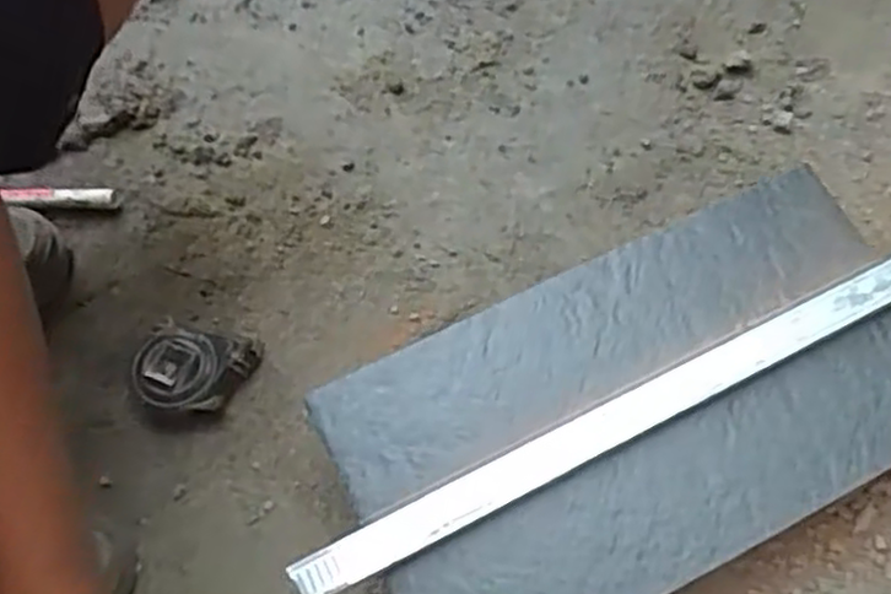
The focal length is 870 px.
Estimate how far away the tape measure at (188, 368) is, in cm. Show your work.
Edges: (130, 369), (257, 369)
Actual span ≈ 9.4 cm
Span in the image = 257 − 130 = 127 px
Distance from the camera = focal length × actual span ÷ span in the image = 870 × 9.4 ÷ 127 = 64.4 cm
